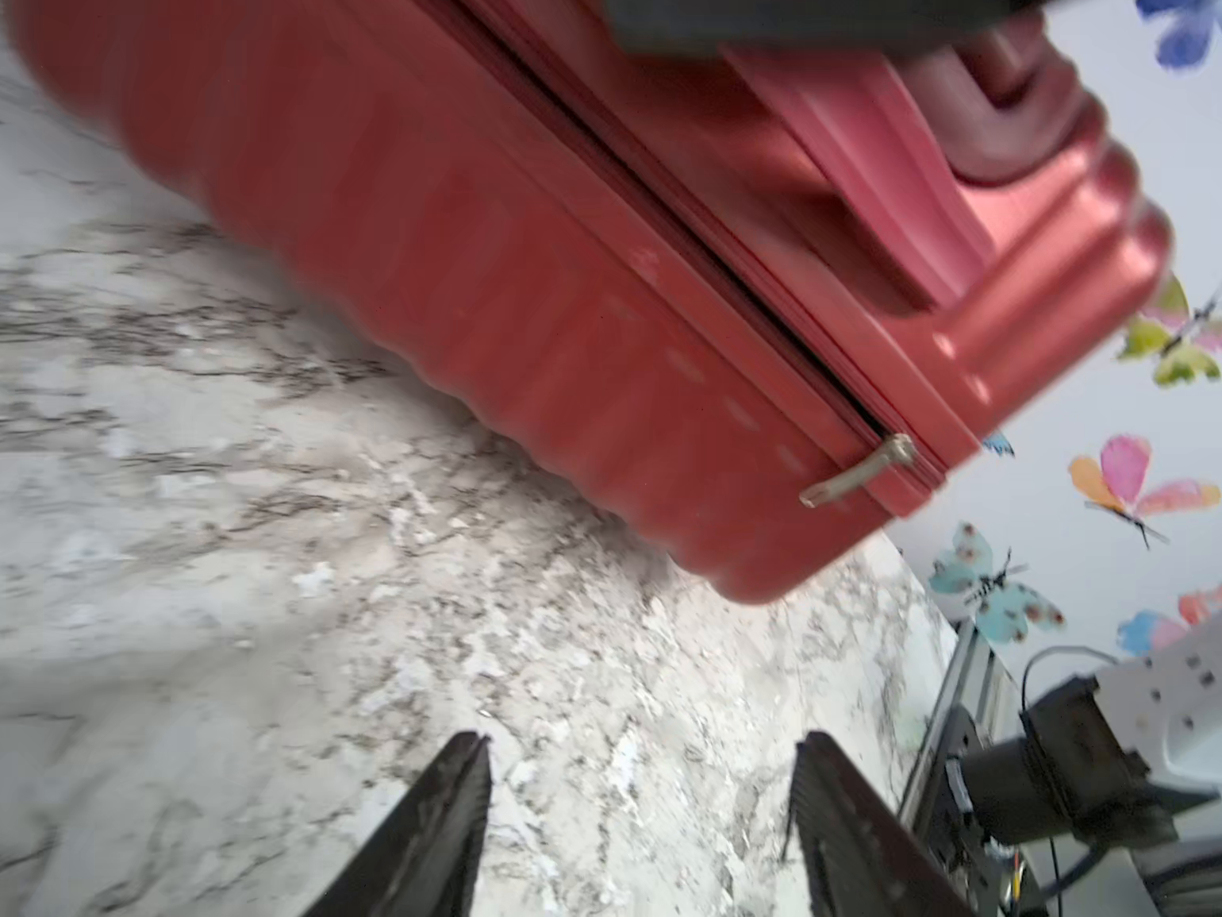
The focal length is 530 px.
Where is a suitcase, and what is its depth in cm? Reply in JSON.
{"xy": [556, 210], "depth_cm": 16.5}
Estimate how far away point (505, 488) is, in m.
0.311
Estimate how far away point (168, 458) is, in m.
0.212
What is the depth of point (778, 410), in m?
0.191
